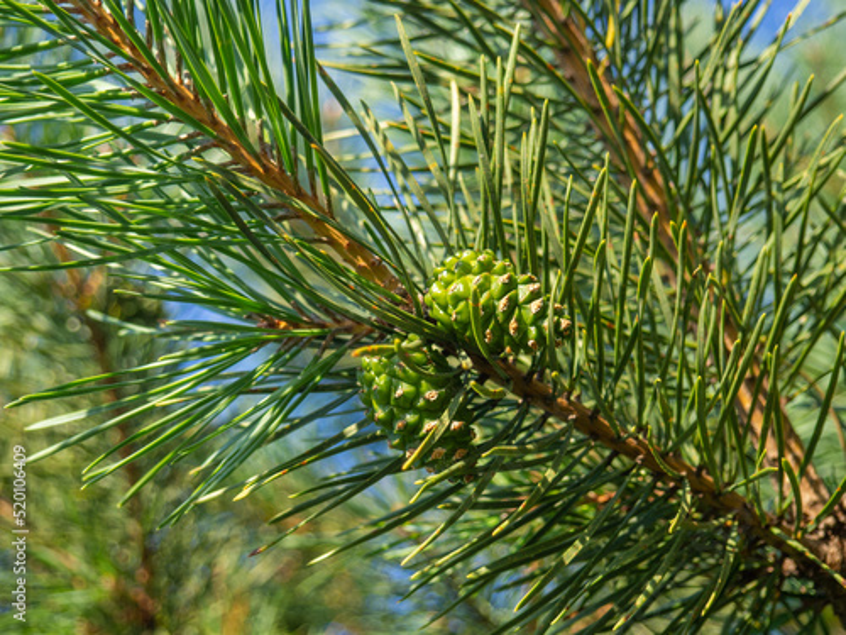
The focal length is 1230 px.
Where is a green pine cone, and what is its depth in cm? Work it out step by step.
Location: (496, 307)
Endpoints: (433, 276), (564, 337)
Size in the image = sqrt((564 - 433)**2 + (337 - 276)**2) = 145 px
True size ~ 3.7 cm
Depth = focal length * true size / size in the image = 1230 * 3.7 / 145 = 31.4 cm
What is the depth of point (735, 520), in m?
0.369
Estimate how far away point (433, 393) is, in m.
0.316
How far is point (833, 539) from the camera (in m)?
0.382
